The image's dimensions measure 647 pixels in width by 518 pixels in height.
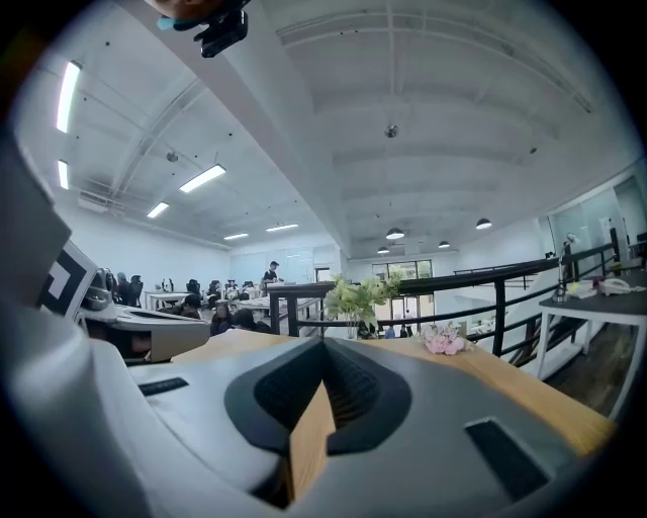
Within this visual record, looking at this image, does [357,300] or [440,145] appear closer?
[357,300]

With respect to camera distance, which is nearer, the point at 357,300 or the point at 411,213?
the point at 357,300

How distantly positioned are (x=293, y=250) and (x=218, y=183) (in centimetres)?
348.1

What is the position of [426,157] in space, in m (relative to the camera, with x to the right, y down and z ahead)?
(2.489, -2.428, 2.881)

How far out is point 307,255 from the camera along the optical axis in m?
5.85

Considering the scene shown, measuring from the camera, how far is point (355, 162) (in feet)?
10.59

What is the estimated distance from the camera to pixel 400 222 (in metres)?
5.67

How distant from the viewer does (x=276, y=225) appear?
20.158ft

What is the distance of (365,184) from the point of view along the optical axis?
4032 mm

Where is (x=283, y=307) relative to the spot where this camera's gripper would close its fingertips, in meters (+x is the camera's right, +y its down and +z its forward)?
(-0.511, 0.595, 1.814)

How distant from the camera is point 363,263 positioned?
5916mm

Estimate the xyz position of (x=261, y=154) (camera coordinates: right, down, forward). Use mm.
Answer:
(-1321, -2220, 2779)

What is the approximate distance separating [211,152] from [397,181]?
15.338 feet

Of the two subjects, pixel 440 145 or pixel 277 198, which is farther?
pixel 277 198

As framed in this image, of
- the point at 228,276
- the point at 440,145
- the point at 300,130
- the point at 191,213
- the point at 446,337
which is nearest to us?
the point at 446,337

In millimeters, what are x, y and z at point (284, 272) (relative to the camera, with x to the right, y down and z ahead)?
(-1508, 584, 5869)

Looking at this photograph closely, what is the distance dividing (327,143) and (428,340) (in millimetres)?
3447

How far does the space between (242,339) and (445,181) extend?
5684 mm

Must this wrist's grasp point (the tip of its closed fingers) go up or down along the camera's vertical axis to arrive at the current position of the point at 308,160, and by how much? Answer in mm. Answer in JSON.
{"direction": "up", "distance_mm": 1373}

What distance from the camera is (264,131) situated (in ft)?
3.51

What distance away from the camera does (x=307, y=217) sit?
19.368 feet

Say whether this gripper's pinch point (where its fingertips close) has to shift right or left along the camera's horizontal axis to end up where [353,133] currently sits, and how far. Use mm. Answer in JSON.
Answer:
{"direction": "right", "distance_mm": 590}

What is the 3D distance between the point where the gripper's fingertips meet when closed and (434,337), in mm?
615

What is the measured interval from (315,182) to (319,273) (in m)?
3.90

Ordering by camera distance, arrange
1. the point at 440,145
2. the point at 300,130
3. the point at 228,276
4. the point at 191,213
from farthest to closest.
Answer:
the point at 228,276 → the point at 191,213 → the point at 440,145 → the point at 300,130

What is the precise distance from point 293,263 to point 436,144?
571.3cm

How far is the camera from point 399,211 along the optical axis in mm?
5336
